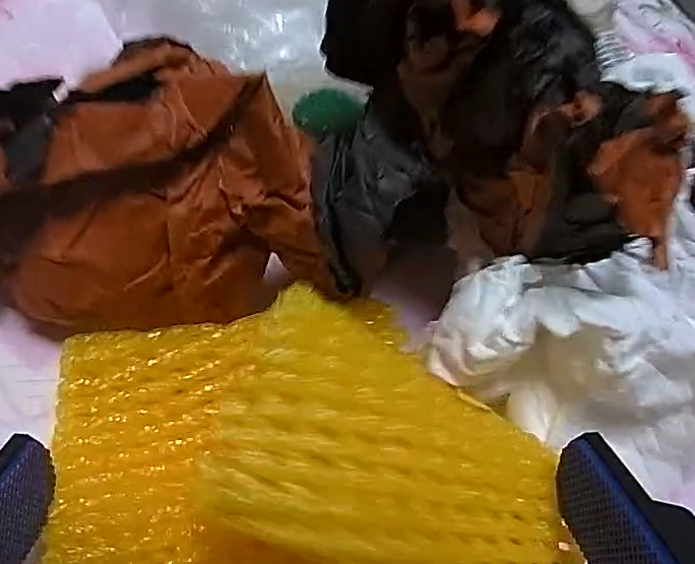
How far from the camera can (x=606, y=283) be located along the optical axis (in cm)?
12.0

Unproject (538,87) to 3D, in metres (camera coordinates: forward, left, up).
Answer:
(0.108, -0.036, 0.036)

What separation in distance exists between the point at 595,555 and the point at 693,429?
0.176 ft

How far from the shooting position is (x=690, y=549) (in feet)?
0.238

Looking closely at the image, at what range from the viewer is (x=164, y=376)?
120mm

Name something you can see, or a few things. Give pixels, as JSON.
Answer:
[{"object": "yellow foam net", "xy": [303, 467]}]

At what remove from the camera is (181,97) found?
4.52 inches

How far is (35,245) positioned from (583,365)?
0.383 ft

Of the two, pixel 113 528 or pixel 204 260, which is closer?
pixel 113 528

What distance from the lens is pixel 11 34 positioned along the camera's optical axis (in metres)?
0.191

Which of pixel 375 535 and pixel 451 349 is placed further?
pixel 451 349

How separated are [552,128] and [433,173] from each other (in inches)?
1.12

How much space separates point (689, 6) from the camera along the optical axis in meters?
1.935

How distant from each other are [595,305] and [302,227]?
61 millimetres

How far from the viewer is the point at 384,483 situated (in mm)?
102

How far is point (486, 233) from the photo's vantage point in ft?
0.445

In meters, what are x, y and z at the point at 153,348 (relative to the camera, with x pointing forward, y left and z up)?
(0.124, 0.040, -0.014)
